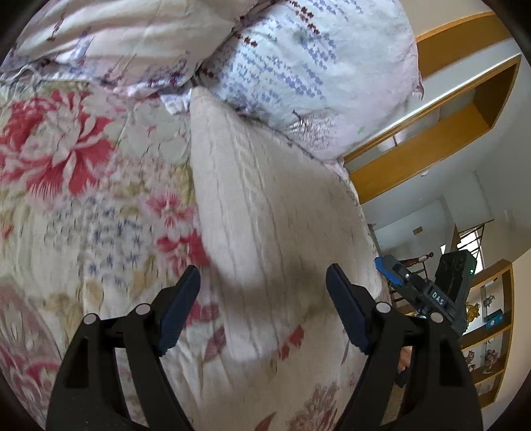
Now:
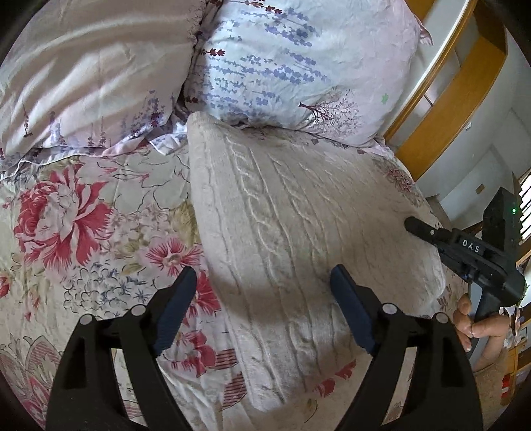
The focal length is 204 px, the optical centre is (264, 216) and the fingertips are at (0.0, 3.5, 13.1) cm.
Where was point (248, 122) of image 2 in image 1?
[244, 111]
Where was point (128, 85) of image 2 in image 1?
[173, 36]
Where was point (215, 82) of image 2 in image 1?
[237, 67]
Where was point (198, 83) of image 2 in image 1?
[221, 61]
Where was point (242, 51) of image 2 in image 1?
[271, 51]
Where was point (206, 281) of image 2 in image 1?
[197, 238]
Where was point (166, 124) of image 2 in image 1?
[180, 86]
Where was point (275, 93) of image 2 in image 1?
[279, 95]
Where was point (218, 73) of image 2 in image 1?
[243, 61]
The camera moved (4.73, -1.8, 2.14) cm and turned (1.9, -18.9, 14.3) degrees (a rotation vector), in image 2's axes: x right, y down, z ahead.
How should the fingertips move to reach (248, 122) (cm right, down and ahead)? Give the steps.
Match in image 1: (244, 111)
Lens distortion: too large to triangulate
Depth by eye: about 25.7 cm
Right of the camera: about -2.2 cm
Down from the camera: about -12.8 cm
From the fingertips = (right, down, depth) - fingertips = (-2.2, -12.8, 25.7) - (0.0, 3.5, 13.1) = (-2.2, -16.3, 12.6) cm
Between the fingers? no
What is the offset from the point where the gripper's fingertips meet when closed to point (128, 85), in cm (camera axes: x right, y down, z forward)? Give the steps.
Match in image 1: (173, 36)
Lens distortion: significant, but it mostly cancels in the depth
Corrected for the turn = (173, 36) rotated by (-1.9, 18.9, -14.3) degrees = (212, 83)
Parallax in x = 212 - 128 = 84 px
Pixels from centre = 212 - 264 = -52 px
Depth = (focal length * move right - pixels from centre * move ahead) / parallax = (204 * 4.73 - (-52) * 2.14) / 84 = (964.92 - (-111.28)) / 84 = 1076.2 / 84 = 12.8 cm
Right of the camera: about -12.7 cm
Down from the camera: about -12.3 cm
From the fingertips = (right, down, depth) - fingertips = (-12.7, -12.3, 12.8) - (0.0, 3.5, 13.1) = (-12.7, -15.8, -0.3) cm
Between the fingers? no
